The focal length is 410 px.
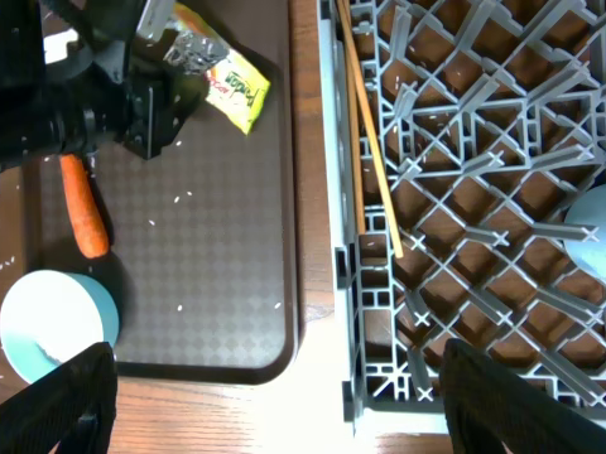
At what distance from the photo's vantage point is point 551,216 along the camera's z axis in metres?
0.344

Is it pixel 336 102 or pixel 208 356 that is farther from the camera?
pixel 208 356

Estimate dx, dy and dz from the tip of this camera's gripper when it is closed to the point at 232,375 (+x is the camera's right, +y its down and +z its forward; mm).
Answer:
(-64, 112, 308)

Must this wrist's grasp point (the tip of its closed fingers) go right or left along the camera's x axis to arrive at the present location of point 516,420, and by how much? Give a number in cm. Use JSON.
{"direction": "right", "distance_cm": 4.3}

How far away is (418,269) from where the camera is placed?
0.369 m

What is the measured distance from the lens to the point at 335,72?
0.291 metres

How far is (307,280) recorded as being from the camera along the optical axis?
0.390 meters

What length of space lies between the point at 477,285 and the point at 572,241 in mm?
77

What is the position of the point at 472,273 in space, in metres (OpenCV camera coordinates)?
(0.147, 0.040, 0.364)

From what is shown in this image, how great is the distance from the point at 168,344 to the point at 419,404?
247mm

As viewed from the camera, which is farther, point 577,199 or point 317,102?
point 317,102

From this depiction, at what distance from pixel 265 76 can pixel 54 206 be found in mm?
268

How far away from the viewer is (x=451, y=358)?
3.89 inches

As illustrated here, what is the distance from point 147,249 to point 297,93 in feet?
0.711

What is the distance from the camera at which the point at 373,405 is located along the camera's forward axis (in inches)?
14.49

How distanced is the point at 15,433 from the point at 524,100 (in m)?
0.383

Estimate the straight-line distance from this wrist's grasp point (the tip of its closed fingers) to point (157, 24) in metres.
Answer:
0.279

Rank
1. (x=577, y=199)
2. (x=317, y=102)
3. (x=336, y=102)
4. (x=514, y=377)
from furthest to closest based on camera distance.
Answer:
(x=317, y=102) → (x=577, y=199) → (x=336, y=102) → (x=514, y=377)

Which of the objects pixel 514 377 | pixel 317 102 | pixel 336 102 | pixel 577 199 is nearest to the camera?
pixel 514 377

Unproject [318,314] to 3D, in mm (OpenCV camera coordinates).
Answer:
(14, 83, 389)

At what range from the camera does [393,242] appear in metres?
0.353

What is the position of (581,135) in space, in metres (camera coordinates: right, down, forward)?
(0.219, -0.072, 0.333)

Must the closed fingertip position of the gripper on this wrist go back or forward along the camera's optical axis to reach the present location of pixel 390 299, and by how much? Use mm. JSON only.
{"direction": "forward", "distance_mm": 269}

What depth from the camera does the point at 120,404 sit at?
0.428 meters

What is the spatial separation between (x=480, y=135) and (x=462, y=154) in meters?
0.023

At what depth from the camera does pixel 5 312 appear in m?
0.391
